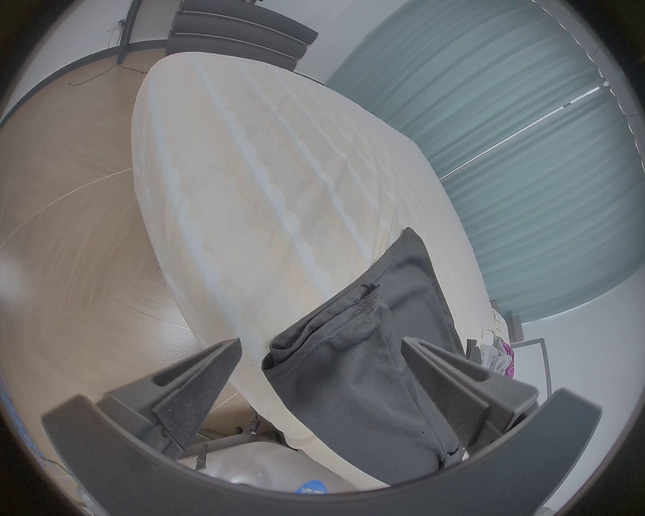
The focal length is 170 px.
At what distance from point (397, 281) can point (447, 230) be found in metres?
0.524

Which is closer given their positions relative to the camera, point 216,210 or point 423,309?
point 216,210

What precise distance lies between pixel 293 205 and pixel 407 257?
188mm

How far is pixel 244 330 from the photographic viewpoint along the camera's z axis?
0.368 ft

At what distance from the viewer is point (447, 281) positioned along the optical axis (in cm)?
37.5

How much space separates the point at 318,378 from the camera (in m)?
0.117

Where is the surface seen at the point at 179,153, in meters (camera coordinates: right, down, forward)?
(-0.123, -0.090, 0.110)

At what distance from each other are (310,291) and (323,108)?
0.371m

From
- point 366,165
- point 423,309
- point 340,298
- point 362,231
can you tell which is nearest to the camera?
point 340,298

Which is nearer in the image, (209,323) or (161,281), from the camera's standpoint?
(209,323)

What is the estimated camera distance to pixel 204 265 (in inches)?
4.39

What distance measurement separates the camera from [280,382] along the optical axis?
0.104m

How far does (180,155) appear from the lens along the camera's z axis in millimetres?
110

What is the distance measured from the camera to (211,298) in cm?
11.2

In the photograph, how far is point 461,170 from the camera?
1104 millimetres

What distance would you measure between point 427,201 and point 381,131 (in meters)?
0.283

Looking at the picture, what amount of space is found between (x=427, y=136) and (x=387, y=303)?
1.703 m

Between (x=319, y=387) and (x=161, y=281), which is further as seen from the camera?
(x=161, y=281)

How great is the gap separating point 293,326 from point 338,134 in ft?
1.046

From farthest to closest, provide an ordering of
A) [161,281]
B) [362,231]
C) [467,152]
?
[467,152] > [161,281] > [362,231]

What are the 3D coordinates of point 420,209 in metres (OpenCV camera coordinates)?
(0.252, -0.123, 0.402)

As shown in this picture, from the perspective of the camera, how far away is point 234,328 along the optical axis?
0.111 m

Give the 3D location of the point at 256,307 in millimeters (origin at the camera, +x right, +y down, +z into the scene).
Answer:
(-46, 36, 117)
